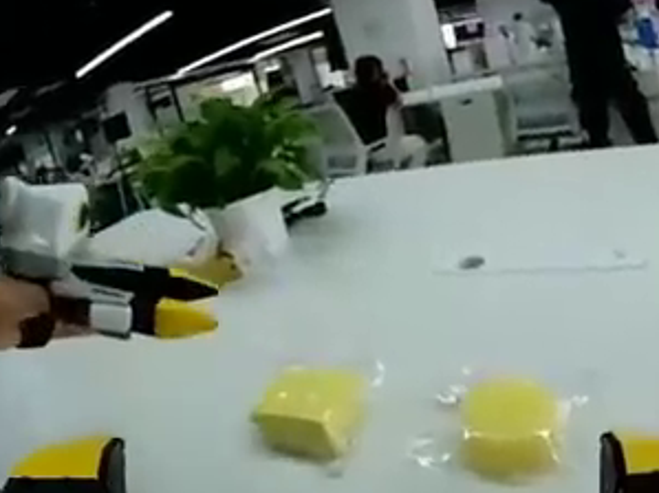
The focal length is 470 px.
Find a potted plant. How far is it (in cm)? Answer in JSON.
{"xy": [223, 163], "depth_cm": 76.6}
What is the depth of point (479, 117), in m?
3.131
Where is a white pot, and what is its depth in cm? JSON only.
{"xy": [250, 225], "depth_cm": 86.2}
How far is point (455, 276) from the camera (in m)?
0.631
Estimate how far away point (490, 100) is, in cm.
304.7
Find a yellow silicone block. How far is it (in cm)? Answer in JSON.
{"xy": [307, 417], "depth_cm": 37.3}
